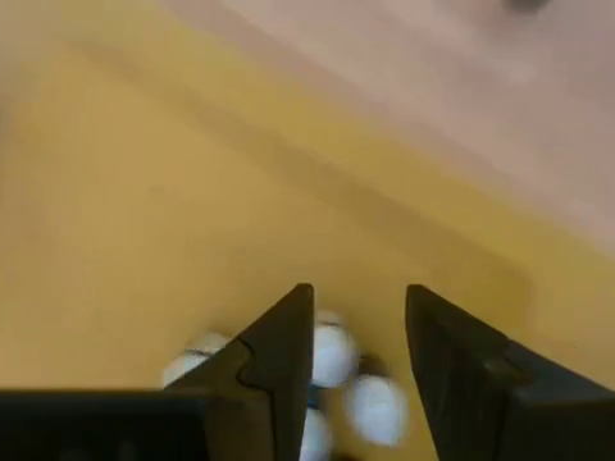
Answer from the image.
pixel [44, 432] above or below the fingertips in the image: below
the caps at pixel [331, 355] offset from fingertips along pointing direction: 3 centimetres
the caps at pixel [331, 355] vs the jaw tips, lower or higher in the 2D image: lower
